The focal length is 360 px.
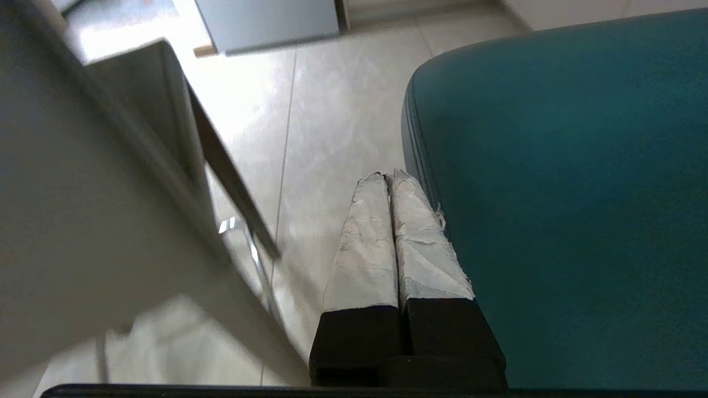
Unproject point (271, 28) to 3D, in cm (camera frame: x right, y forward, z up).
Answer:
(-40.2, 174.8, 85.7)

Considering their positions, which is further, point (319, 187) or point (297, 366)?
point (319, 187)

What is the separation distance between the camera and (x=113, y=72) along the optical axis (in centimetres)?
46.5

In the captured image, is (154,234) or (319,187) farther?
(319,187)

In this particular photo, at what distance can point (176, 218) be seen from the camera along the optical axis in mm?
245

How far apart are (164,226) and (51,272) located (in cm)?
6.8

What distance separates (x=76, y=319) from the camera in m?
0.253

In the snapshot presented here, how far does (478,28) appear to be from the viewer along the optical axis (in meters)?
1.612

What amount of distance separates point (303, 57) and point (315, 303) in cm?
121.5

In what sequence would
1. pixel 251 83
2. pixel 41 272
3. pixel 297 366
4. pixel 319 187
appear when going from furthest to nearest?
pixel 251 83 → pixel 319 187 → pixel 297 366 → pixel 41 272

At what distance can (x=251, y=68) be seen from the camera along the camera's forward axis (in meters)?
1.657

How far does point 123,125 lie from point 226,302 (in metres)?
0.184

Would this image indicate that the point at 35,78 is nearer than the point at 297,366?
Yes

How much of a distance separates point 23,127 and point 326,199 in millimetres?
913

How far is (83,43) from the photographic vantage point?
227.5 cm

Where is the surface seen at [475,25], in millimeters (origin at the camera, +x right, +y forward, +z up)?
(555, 1629, 815)

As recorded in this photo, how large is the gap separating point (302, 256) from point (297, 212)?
161mm

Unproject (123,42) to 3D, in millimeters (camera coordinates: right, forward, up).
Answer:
(-1436, 2213, 1003)

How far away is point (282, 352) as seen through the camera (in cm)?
44.0

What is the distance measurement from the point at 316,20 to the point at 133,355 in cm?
155.5

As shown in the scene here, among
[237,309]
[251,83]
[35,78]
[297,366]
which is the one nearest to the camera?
[35,78]

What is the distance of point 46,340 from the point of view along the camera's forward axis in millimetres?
252

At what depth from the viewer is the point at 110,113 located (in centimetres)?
19.1
